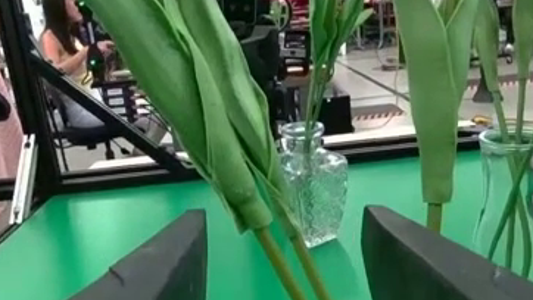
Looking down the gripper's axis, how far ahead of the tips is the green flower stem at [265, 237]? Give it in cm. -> 3.2cm
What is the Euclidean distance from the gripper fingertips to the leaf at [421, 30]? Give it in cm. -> 10.8cm
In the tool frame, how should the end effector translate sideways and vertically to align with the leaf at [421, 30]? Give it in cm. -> 5.9cm to the right, then 3.6cm up
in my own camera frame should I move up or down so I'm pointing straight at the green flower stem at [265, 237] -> down
